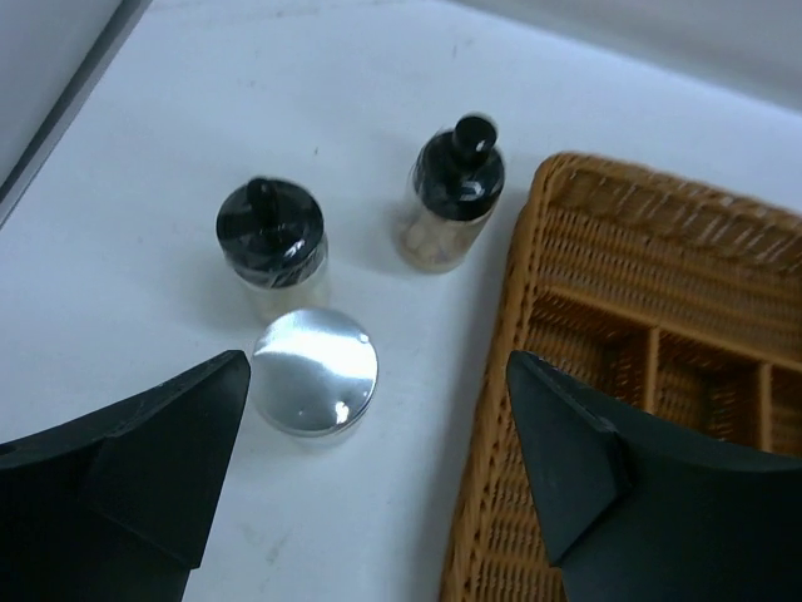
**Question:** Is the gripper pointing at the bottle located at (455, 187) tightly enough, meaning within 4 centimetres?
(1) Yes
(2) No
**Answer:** 2

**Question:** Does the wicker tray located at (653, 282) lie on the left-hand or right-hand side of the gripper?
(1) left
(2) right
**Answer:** 2

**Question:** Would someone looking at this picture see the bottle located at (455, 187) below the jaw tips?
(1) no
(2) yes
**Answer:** 1

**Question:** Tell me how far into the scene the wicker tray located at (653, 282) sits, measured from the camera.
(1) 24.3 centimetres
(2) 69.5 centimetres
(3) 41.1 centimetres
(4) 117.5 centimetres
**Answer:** 3

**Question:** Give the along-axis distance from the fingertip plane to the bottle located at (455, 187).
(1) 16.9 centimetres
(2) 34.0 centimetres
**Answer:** 1

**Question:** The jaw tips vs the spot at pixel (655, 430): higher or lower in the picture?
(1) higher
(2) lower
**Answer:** 1

